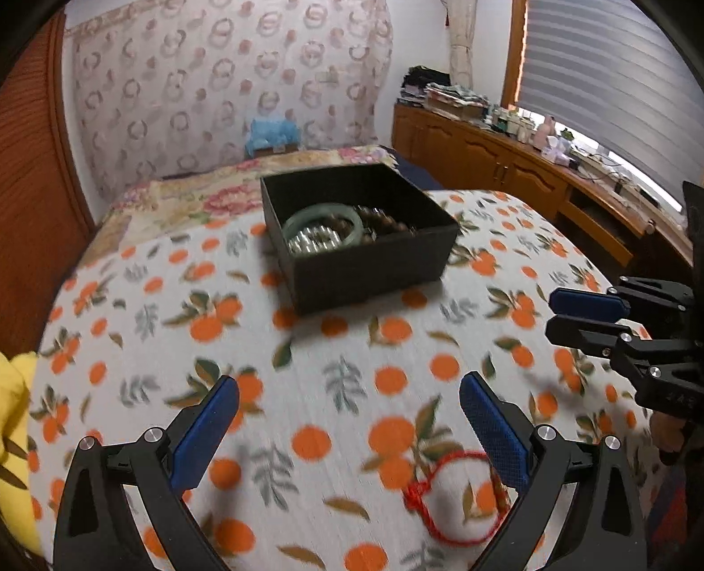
> Compared with the box at column 373, row 273, is the cabinet at column 493, row 160 closer to the camera? Yes or no?
No
> Depth of the bedspread at column 332, row 352 from the viewer? A rough figure will do.
Approximately 17 cm
> Which one is more distant from the lens: the point at column 494, row 321 or the point at column 377, row 359?
The point at column 494, row 321
